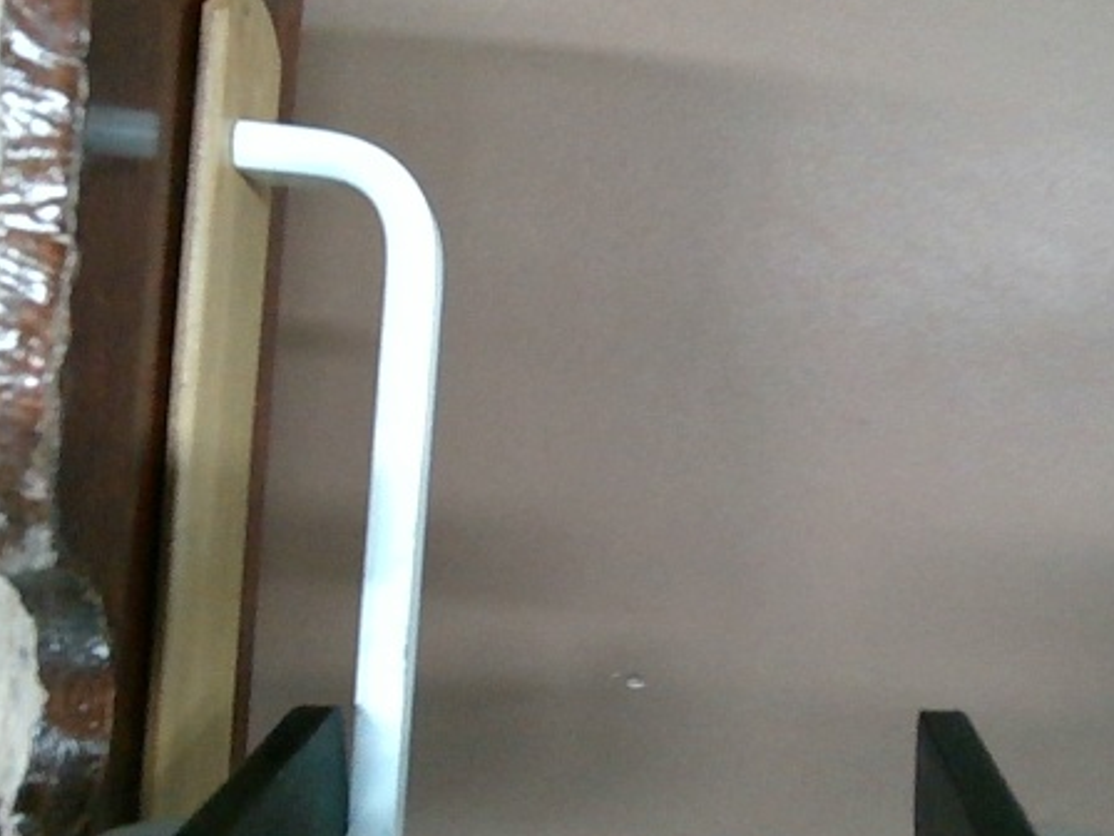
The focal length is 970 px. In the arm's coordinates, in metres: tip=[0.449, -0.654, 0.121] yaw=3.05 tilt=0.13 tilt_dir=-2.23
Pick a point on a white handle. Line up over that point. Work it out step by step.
White handle: at (292, 155)
Going straight down, the gripper lands at: (632, 610)
Gap right in the image ≈ -0.048 m
Gap up in the image ≈ 0.099 m
Image right, in the arm's axes = (cos(yaw), sin(yaw)) = (cos(3.05), sin(3.05)) = (-0.996, 0.091)
Image up, in the arm's axes = (-sin(yaw), cos(yaw)) = (-0.091, -0.996)
Move = gap right × image right + gap up × image up = -0.048 × (-0.996, 0.091) + 0.099 × (-0.091, -0.996) = (0.039, -0.103) m
New position = tip + move = (0.449, -0.654) + (0.039, -0.103) = (0.488, -0.757) m
Length of the move = √(0.039² + (-0.103)²) = 0.110 m
Already lined up (within 0.02 m)? 0.110 ≥ 0.02, so no
